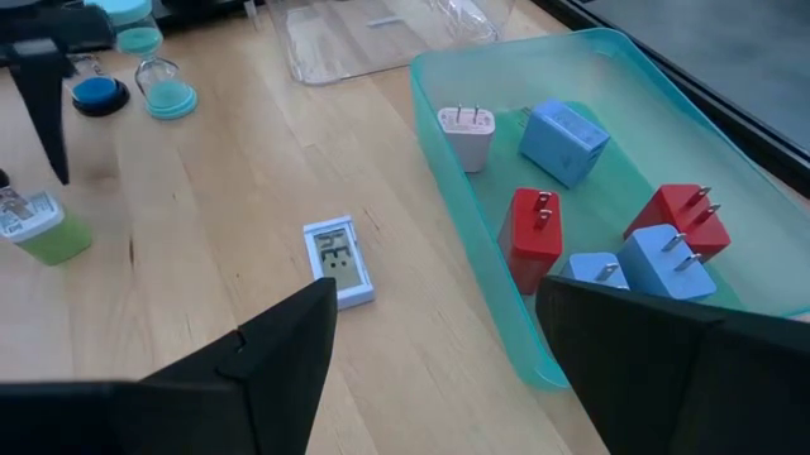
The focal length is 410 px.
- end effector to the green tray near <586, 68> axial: 29.0 cm.
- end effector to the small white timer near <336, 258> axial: 15.9 cm.
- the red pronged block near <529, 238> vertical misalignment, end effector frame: Down 3.4 cm.
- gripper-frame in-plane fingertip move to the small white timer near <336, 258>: Left 5.8 cm, down 6.3 cm.
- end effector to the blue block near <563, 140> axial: 21.2 cm.
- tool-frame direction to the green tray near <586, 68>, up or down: Up.
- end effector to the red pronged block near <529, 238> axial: 12.6 cm.
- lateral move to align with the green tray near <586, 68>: Right 14.9 cm.
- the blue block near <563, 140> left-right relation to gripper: Right.
